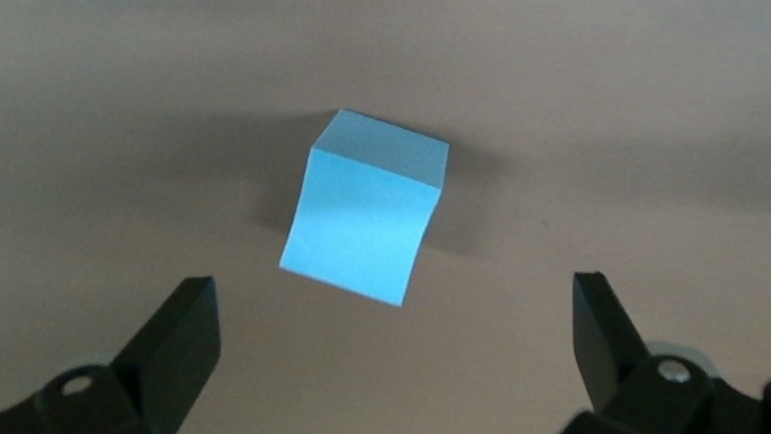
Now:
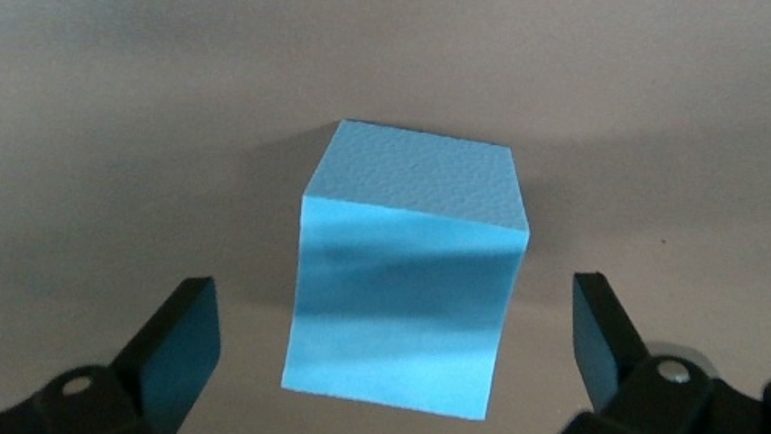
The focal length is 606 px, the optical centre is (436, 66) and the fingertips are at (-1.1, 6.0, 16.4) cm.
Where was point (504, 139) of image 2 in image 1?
[448, 138]
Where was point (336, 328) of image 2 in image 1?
[317, 233]
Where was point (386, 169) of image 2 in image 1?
[364, 142]
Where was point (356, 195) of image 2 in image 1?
[343, 153]
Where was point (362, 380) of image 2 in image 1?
[327, 268]
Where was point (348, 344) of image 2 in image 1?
[322, 244]
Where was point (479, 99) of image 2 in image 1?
[436, 108]
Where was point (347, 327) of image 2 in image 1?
[323, 233]
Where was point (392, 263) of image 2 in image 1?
[356, 196]
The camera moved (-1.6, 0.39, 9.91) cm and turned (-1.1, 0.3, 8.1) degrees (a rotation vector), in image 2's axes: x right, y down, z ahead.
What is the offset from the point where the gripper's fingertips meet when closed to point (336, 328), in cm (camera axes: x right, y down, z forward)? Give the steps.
In image 1: (317, 233)
Lens distortion: small
With the camera's turn undone = (317, 233) rotated by (1.1, -0.3, -8.1) degrees = (338, 236)
Disparity in y = 236 - 328 = -92 px
Pixels from centre = 236 - 66 = 170 px
Depth = (focal length * move down - pixels from centre * move ahead) / disparity = (606 * 0.39 - 170 * 9.91) / (-92) = (236.34 - 1684.7) / (-92) = -1448.36 / (-92) = 15.7 cm
Right of the camera = (x - centre x) * depth / focal length = (336 - 436) * 15.7 / 606 = -2.6 cm
Down from the camera = (y - centre y) * depth / focal length = (328 - 66) * 15.7 / 606 = 6.8 cm
From the fingertips = (right, down, depth) - fingertips = (-2.6, 6.8, 15.7) - (-1.1, 6.0, 16.4) = (-1.5, 0.8, -0.7) cm
Between the fingers? yes
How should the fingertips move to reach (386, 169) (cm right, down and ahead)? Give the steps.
In image 1: (364, 142)
Lens distortion: small
With the camera's turn undone = (364, 142) rotated by (1.1, -0.3, -8.1) degrees = (372, 140)
Disparity in y = 140 - 169 = -29 px
Pixels from centre = 140 - 66 = 74 px
Depth = (focal length * move down - pixels from centre * move ahead) / disparity = (606 * 0.39 - 74 * 9.91) / (-29) = (236.34 - 733.34) / (-29) = -497 / (-29) = 17.1 cm
Right of the camera = (x - centre x) * depth / focal length = (386 - 436) * 17.1 / 606 = -1.4 cm
Down from the camera = (y - centre y) * depth / focal length = (169 - 66) * 17.1 / 606 = 2.9 cm
From the fingertips = (right, down, depth) - fingertips = (-1.4, 2.9, 17.1) - (-1.1, 6.0, 16.4) = (-0.3, -3.1, 0.7) cm
Between the fingers? no
